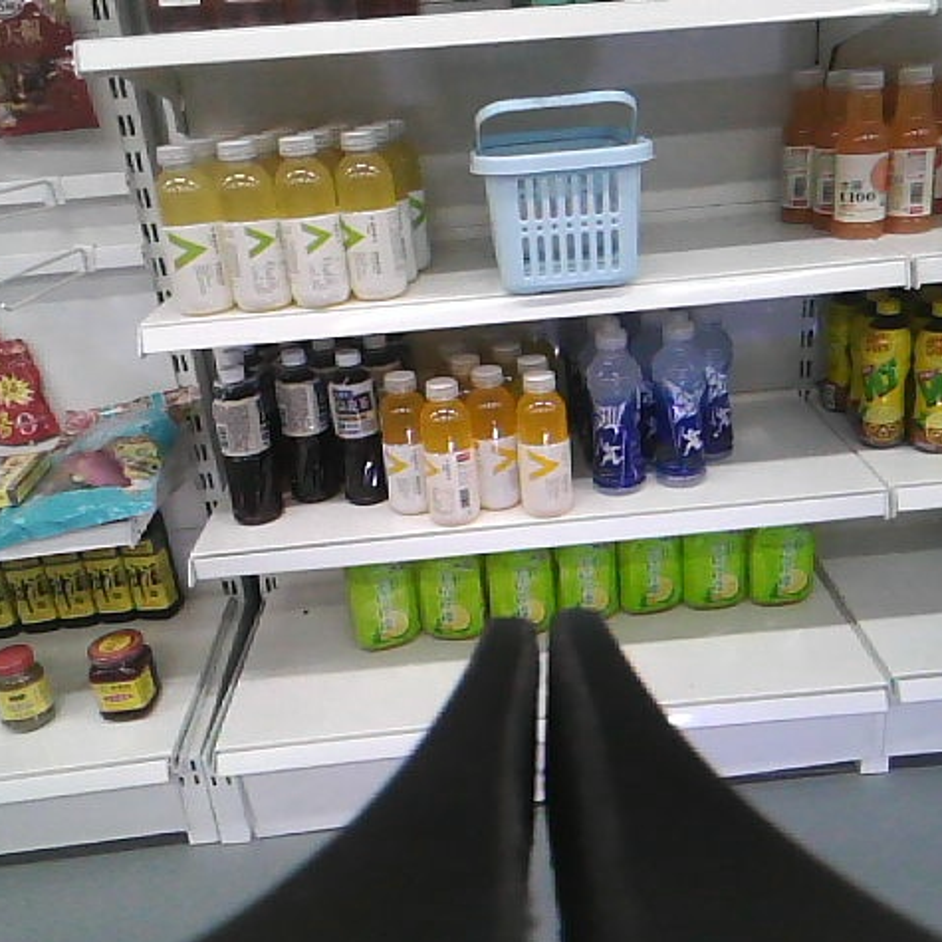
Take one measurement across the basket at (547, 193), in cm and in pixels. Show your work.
Real span ≈ 16.8 cm
Opposite edges: (487, 200), (641, 184)
Span in the image = √((641 - 487)² + (200 - 184)²) = 155 px
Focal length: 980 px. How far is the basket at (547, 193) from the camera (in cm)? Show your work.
Depth = focal length × real span / span in the image = 980 × 16.8 / 155 = 106.2 cm
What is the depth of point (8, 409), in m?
1.444
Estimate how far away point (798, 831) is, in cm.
128.5
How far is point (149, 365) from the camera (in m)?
1.472
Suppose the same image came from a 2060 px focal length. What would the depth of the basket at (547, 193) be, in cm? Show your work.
Depth = focal length × real span / span in the image = 2060 × 16.8 / 155 = 223.3 cm
